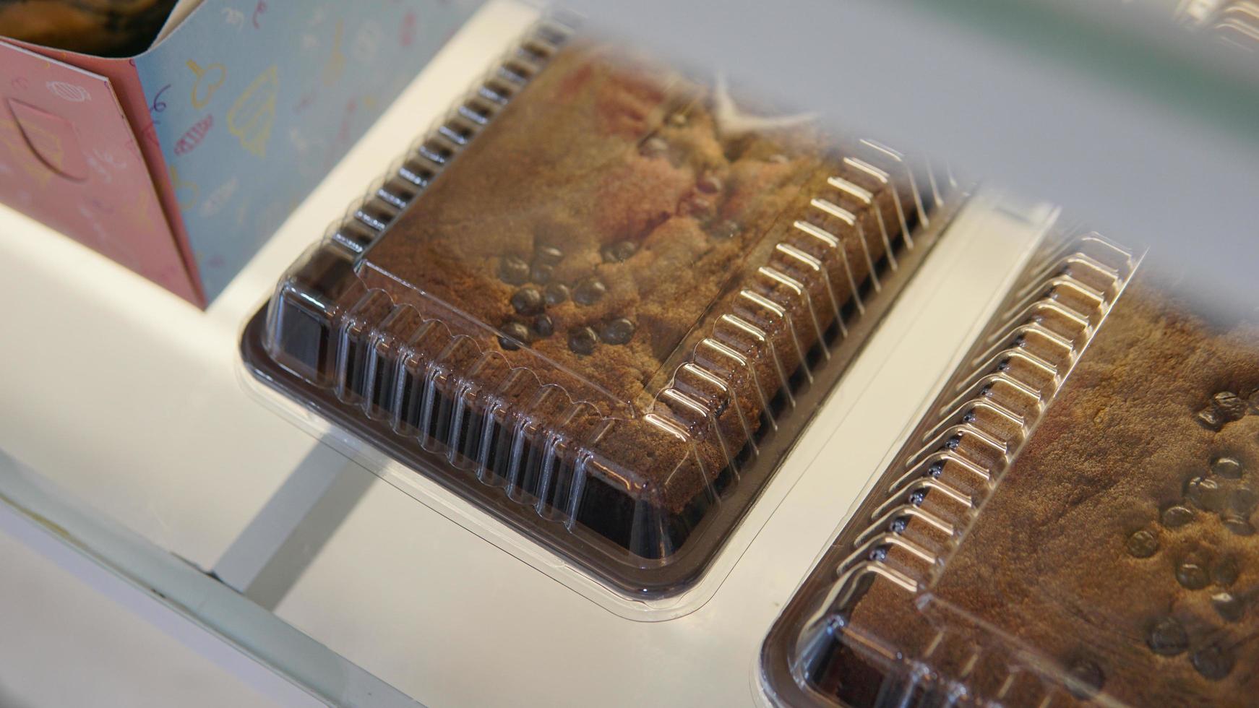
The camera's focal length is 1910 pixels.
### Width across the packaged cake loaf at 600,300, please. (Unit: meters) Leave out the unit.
0.15

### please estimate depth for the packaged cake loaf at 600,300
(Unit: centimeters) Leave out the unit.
50

